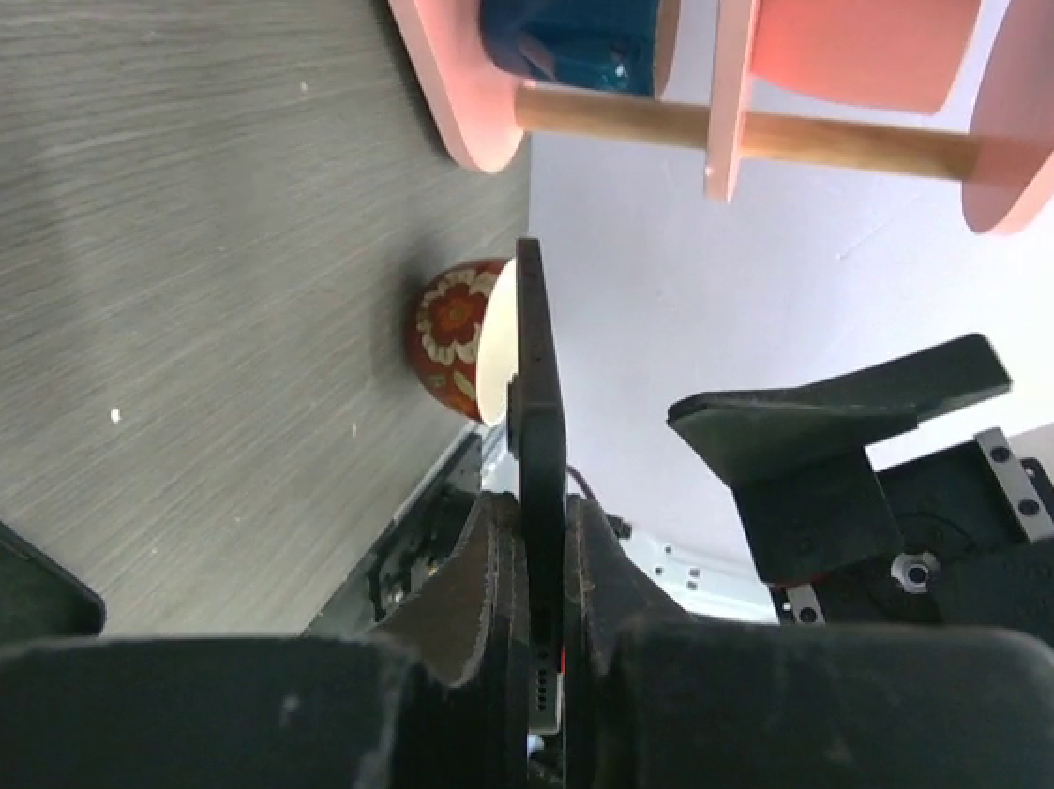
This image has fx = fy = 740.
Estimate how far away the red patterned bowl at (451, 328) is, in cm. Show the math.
Real size ≈ 9.6 cm
Edge pixels: (461, 265), (461, 413)
Apparent size = 413 − 265 = 148 px
Depth = focal length × real size ÷ apparent size = 740 × 9.6 ÷ 148 = 48.0 cm
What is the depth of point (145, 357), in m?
0.27
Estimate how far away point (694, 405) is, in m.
0.21
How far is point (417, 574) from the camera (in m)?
0.56
